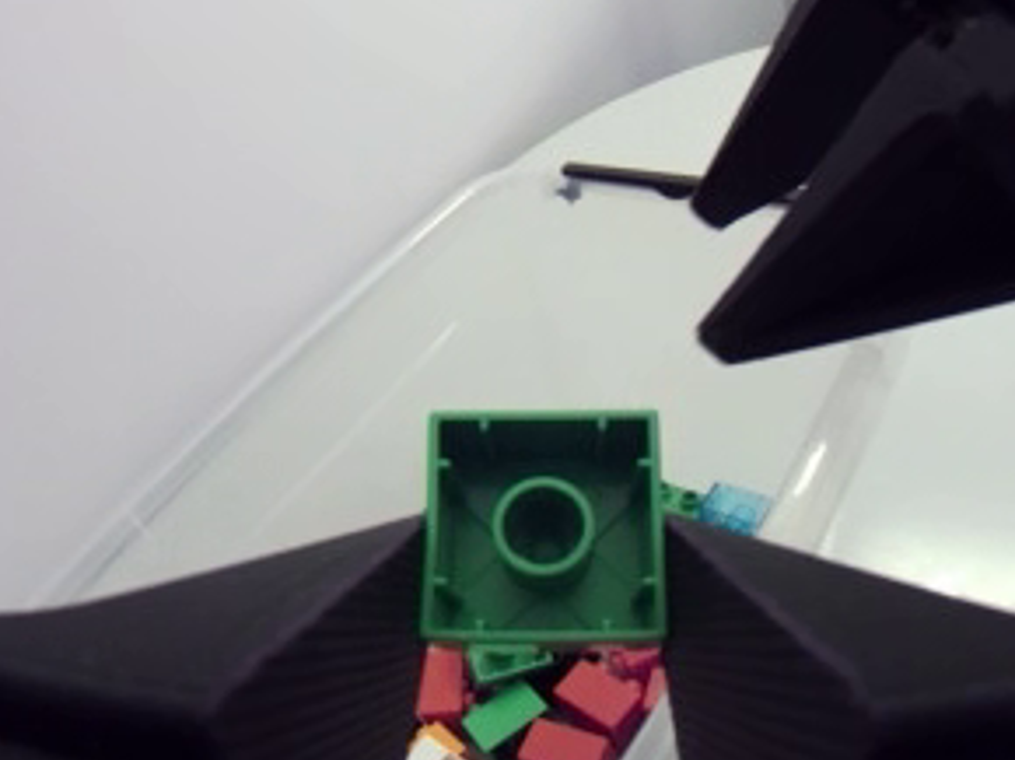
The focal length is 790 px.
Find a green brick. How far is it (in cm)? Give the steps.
Pixel: (547, 576)
Endpoints: (542, 415), (542, 642)
Span in the image = 642 - 415 = 227 px
Real span ≈ 3.2 cm
Distance = focal length × real span / span in the image = 790 × 3.2 / 227 = 11.1 cm
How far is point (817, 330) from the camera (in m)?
0.139
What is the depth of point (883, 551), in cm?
34.1
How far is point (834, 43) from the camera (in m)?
0.187
